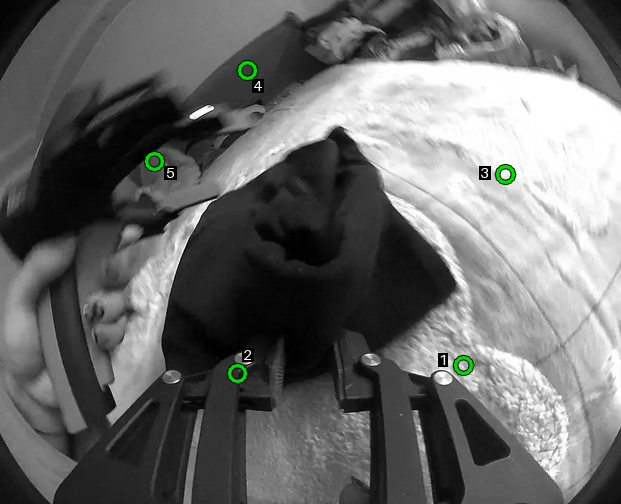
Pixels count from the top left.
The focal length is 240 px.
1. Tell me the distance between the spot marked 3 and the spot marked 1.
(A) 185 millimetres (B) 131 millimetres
B
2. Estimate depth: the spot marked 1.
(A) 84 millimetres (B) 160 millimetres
A
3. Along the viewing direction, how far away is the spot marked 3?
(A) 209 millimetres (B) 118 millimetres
B
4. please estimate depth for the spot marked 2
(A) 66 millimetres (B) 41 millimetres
A
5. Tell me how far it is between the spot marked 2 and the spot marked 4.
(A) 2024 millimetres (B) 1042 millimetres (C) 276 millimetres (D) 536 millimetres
A
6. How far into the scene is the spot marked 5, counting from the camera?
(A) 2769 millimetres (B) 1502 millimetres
B
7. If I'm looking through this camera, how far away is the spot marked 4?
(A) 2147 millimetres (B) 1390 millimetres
B
